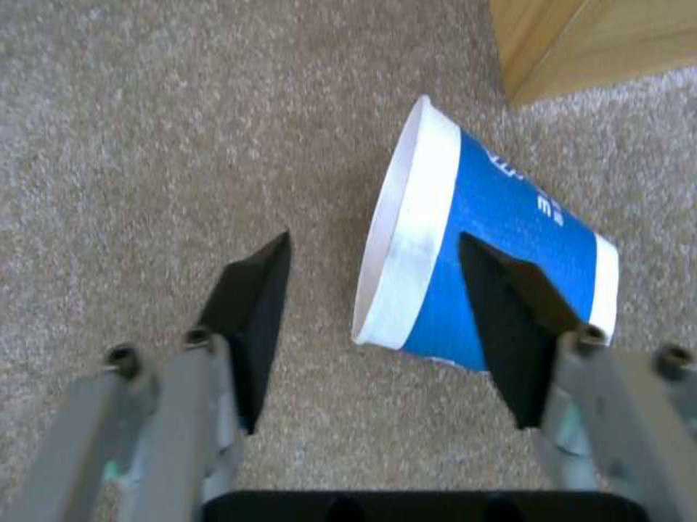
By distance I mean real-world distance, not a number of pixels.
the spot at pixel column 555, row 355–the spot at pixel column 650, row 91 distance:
8.6 inches
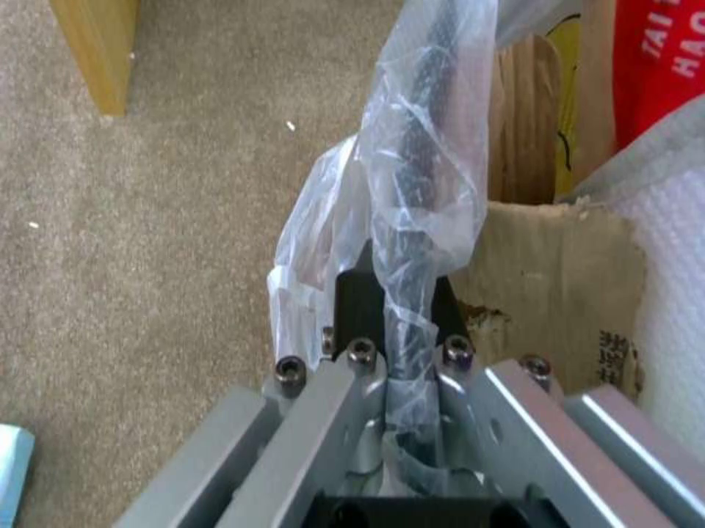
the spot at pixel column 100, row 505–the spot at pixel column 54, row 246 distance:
7.2 inches
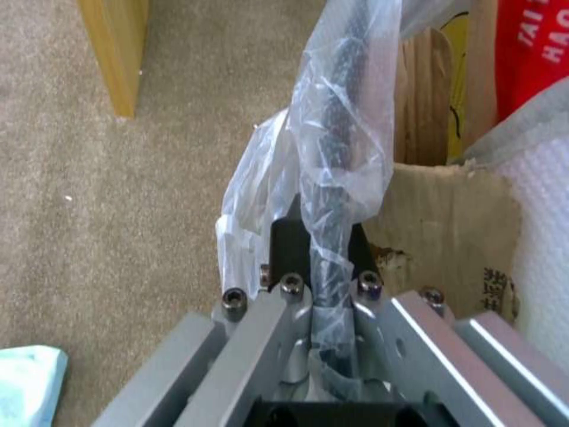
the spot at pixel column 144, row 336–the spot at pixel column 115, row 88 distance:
9.7 inches
